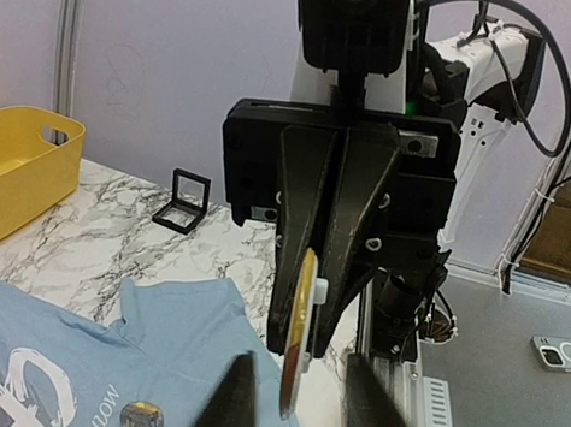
Hey, is the shirt located at (4, 366) within 210mm of your fingertips right now?
Options: Yes | No
-> No
